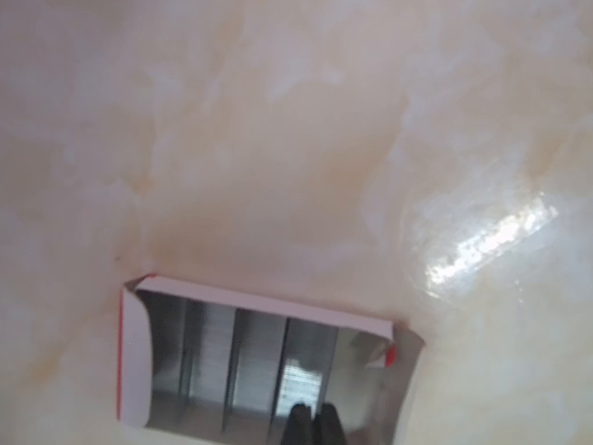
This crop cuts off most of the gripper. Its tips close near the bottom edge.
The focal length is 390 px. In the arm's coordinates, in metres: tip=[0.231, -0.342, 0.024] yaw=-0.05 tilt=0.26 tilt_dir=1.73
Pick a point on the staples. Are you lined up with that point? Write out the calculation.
Staples: at (250, 357)
Spot straight below the gripper: (310, 387)
Gap right in the picture ≈ -0.016 m
Gap up in the picture ≈ 0.008 m
Picture right, in the arm's axes = (cos(yaw), sin(yaw)) = (cos(-0.05), sin(-0.05)) = (0.999, -0.050)
Picture up, in the arm's axes = (-sin(yaw), cos(yaw)) = (0.050, 0.999)
Move = gap right · picture right + gap up · picture up = -0.016 · (0.999, -0.050) + 0.008 · (0.050, 0.999) = (-0.016, 0.009) m
New position = tip + move = (0.231, -0.342) + (-0.016, 0.009) = (0.215, -0.333) m
Length of the move = √((-0.016)² + 0.009²) = 0.018 m
Lined up (within 0.02 m)? 0.018 < 0.02, so yes
